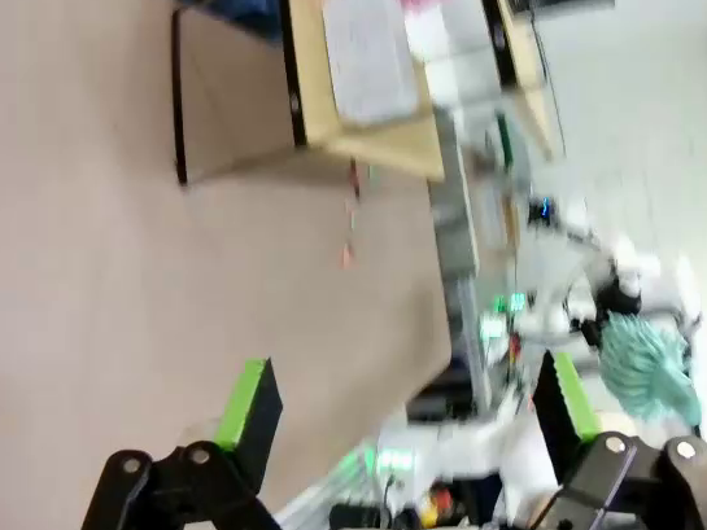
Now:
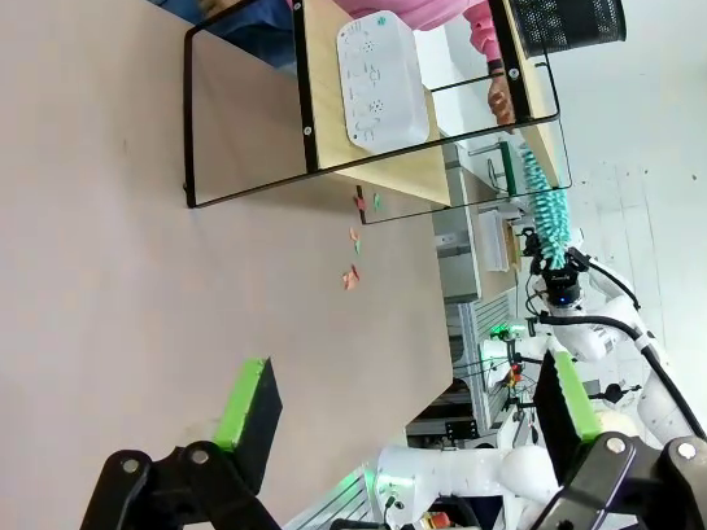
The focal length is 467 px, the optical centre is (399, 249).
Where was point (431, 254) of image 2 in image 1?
[428, 230]
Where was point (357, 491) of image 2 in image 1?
[357, 471]
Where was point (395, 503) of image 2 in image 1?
[395, 482]
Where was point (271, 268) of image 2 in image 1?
[264, 246]
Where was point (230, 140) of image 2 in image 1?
[220, 118]
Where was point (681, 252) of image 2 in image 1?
[680, 228]
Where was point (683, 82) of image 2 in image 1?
[680, 58]
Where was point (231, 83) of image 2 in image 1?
[220, 61]
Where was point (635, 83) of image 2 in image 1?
[631, 60]
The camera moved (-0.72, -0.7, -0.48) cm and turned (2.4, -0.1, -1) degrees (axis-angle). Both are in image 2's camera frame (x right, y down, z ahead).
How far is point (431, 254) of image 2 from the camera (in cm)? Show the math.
Same point in image 1: (428, 230)
Lens distortion: small
Without the rotation = (428, 230) rotated by (-2.4, 0.1, 1) degrees = (429, 250)
Shift in y = 250 - 254 = -4 px, too small to triangulate
Estimated depth: about 120.5 cm
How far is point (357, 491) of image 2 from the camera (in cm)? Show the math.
Same point in image 1: (357, 471)
Lens distortion: too large to triangulate
Estimated depth: about 87.6 cm
